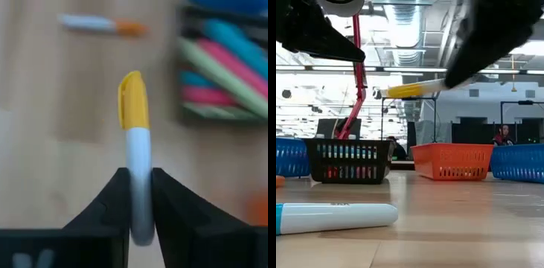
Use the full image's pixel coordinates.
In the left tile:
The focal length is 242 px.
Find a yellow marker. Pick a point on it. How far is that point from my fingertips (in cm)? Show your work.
Where the fingertips would meet: at (140, 176), depth: about 10.9 cm
Yellow marker: at (133, 145), depth: about 10.4 cm
Forward = object depth - fingertip depth = 10.4 - 10.9 = -0.5 cm
Right of the fingertips: about -0.4 cm
Down from the fingertips: about -1.4 cm
Total distance = sqrt(forward^2 + right^2 + down^2) = sqrt((-0.5)^2 + (-0.4)^2 + (-1.4)^2) = 1.5 cm
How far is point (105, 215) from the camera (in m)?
0.06
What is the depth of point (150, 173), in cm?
10.1
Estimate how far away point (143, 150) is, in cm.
10.3
